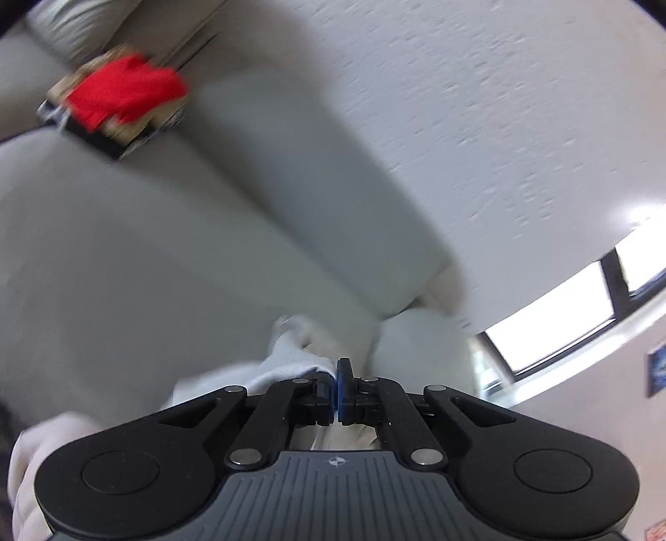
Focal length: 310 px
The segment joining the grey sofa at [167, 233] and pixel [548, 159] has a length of 90 centimetres.
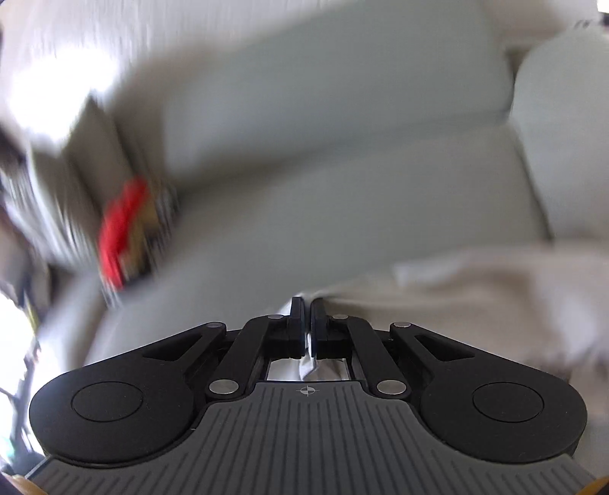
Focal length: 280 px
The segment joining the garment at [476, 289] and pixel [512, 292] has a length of 4 centimetres.
